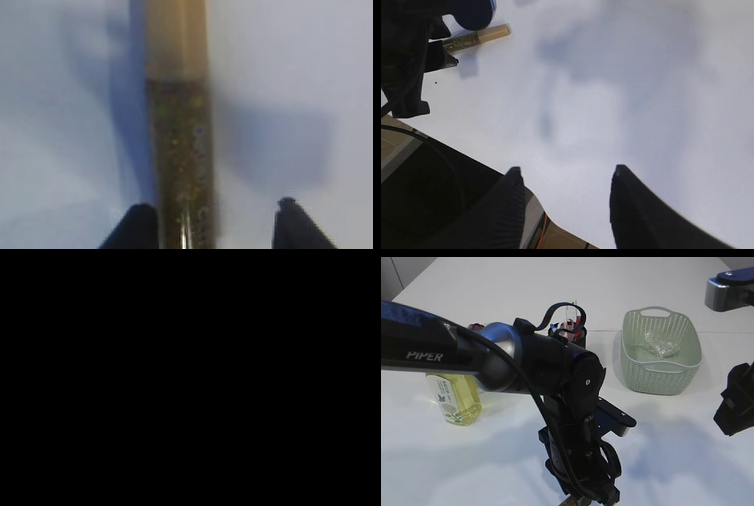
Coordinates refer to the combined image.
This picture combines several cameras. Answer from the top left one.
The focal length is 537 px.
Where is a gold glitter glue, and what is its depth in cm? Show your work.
Location: (182, 184)
Edge pixels: (154, 147), (213, 143)
Apparent size = √((213 - 154)² + (147 - 143)²) = 59 px
True size ≈ 1.3 cm
Depth = focal length × true size / apparent size = 537 × 1.3 / 59 = 11.8 cm
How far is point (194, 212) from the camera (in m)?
0.12
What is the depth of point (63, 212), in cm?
13.1
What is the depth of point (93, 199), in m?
0.13
